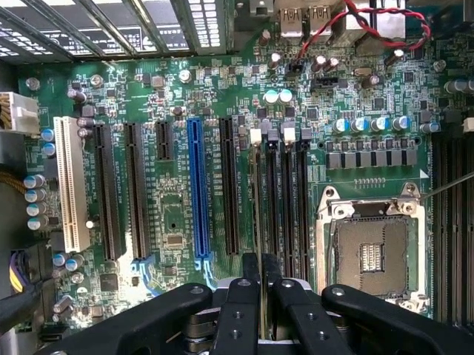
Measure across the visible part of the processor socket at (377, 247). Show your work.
Real size ≈ 7.9 cm
Endpoints: (314, 250), (425, 246)
Size in pixels = √((425 − 314)² + (250 − 246)²) = 111 px
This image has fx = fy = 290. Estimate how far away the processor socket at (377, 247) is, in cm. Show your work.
Distance from the camera = focal length × real size ÷ size in pixels = 290 × 7.9 ÷ 111 = 20.6 cm
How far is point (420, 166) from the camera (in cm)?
20.0
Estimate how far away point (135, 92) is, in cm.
19.4
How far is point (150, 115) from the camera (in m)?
0.195
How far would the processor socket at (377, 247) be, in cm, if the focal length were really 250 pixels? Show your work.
Distance from the camera = focal length × real size ÷ size in pixels = 250 × 7.9 ÷ 111 = 17.8 cm
